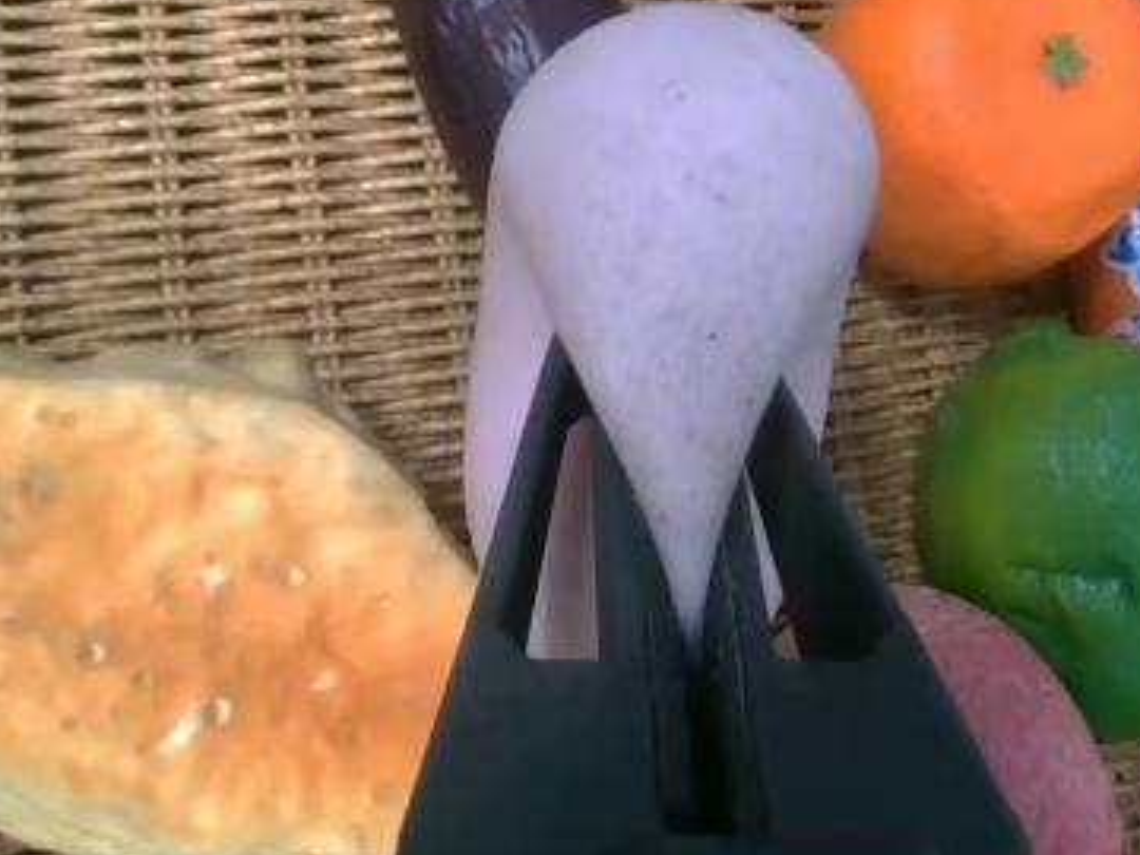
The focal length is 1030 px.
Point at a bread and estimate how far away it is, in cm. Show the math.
Pixel: (96, 562)
Opposite edges: (26, 358), (31, 843)
Span in pixels = √((31 − 26)² + (843 − 358)²) = 485 px
True span ≈ 7.3 cm
Distance from the camera = focal length × true span / span in pixels = 1030 × 7.3 / 485 = 15.5 cm
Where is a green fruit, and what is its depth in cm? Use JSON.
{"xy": [1097, 492], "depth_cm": 18.6}
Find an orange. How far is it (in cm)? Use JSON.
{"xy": [992, 36], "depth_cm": 19.5}
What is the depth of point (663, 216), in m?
0.10
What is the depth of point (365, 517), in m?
0.16
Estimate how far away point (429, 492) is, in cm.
21.0
